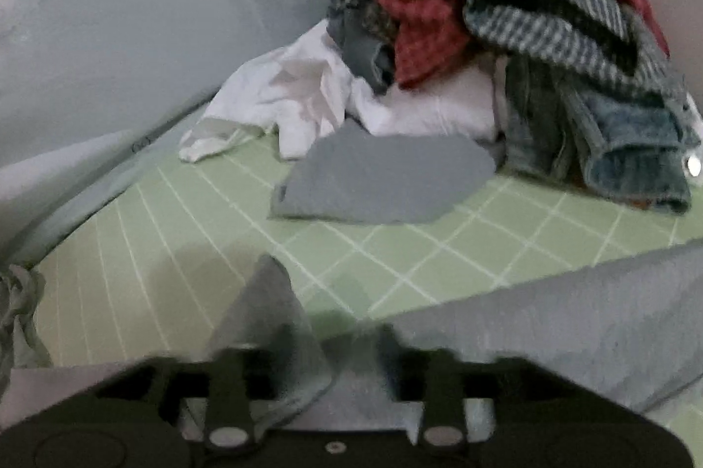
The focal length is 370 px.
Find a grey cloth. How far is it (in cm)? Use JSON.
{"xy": [354, 176], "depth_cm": 29.3}
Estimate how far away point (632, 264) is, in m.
0.186
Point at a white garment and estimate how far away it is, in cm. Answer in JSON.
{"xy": [300, 90], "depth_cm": 42.9}
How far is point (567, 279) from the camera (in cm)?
19.7
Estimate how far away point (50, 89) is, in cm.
32.7
